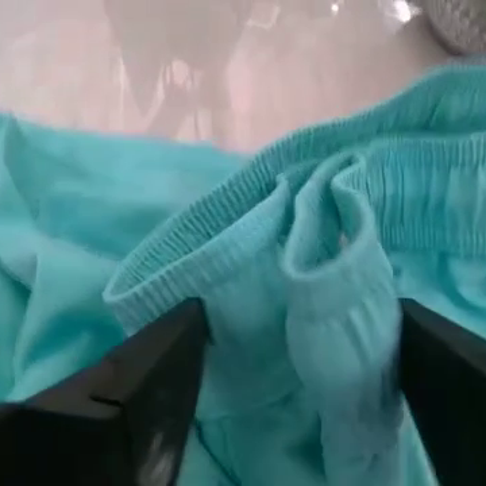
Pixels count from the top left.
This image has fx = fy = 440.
You point straight at the cloth @ (448,200) after moving 44 mm right and 24 mm up.
The gripper's remaining advance to be level with the cloth @ (448,200) is 25 mm.
